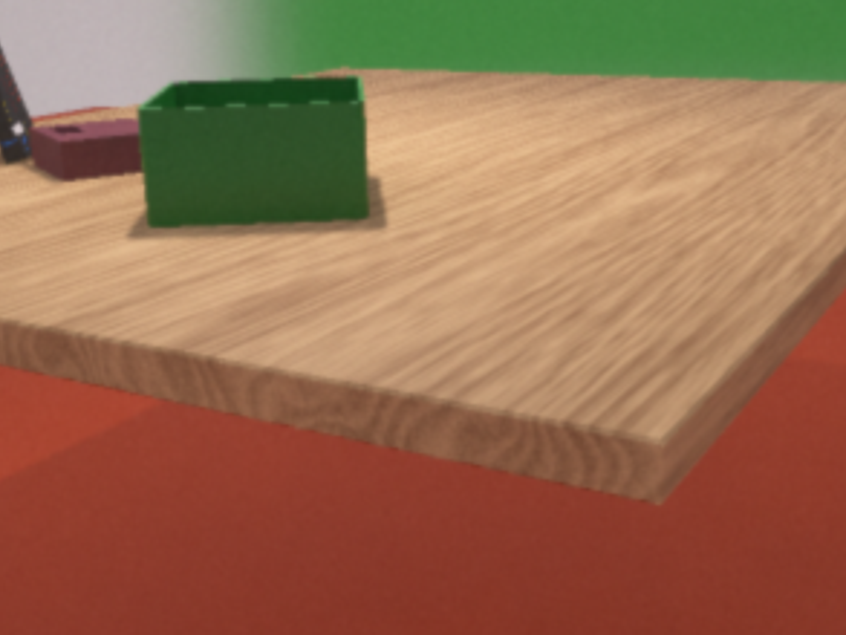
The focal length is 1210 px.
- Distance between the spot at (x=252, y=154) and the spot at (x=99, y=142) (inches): 10.9
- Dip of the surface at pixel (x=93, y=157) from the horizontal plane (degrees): 90
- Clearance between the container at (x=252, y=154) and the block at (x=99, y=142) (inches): 2.5
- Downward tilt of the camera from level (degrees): 17
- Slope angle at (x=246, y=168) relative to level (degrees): 90
